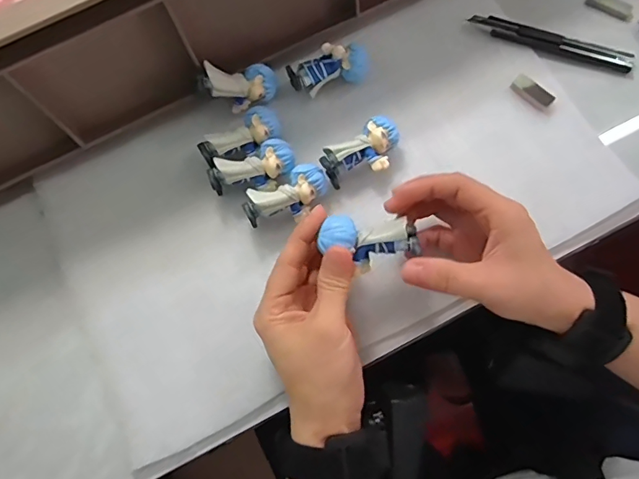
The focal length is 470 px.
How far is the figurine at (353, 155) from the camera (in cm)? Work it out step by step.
Edges: (327, 176), (398, 131)
Real size ≈ 6.3 cm
Size in pixels = √((398 - 327)² + (176 - 131)²) = 84 px
Distance from the camera = focal length · real size / size in pixels = 470 · 6.3 / 84 = 35.2 cm
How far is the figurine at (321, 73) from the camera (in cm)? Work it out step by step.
Edges: (289, 80), (368, 54)
Real size ≈ 6.4 cm
Size in pixels = √((368 - 289)² + (80 - 54)²) = 83 px
Distance from the camera = focal length · real size / size in pixels = 470 · 6.4 / 83 = 36.2 cm
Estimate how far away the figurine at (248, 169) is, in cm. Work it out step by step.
Edges: (209, 181), (293, 153)
Real size ≈ 6.6 cm
Size in pixels = √((293 - 209)² + (181 - 153)²) = 89 px
Distance from the camera = focal length · real size / size in pixels = 470 · 6.6 / 89 = 34.9 cm
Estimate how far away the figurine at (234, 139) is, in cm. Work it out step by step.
Edges: (203, 157), (276, 116)
Real size ≈ 6.3 cm
Size in pixels = √((276 - 203)² + (157 - 116)²) = 84 px
Distance from the camera = focal length · real size / size in pixels = 470 · 6.3 / 84 = 35.2 cm
